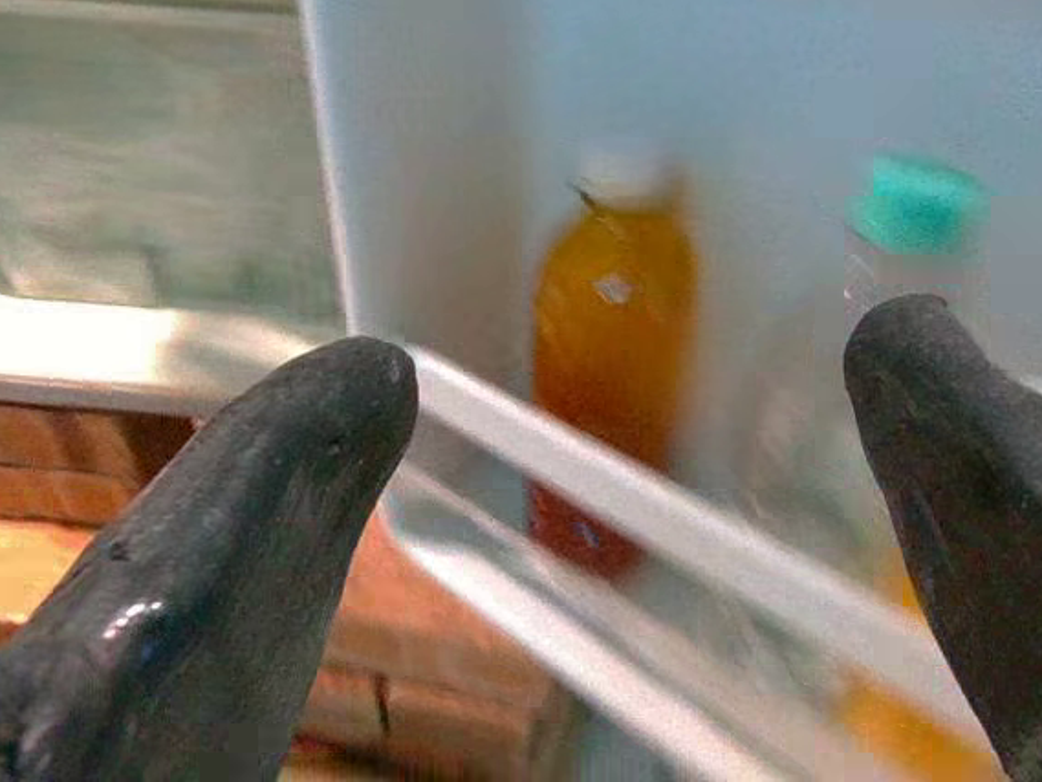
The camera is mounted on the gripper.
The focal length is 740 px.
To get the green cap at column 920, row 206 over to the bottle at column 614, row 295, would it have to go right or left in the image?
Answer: left
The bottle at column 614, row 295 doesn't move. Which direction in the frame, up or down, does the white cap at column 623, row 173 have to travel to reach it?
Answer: down
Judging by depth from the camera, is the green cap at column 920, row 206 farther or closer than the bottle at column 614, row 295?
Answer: closer
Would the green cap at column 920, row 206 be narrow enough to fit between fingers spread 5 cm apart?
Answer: Yes.
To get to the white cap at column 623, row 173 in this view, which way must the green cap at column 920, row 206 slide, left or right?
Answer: left
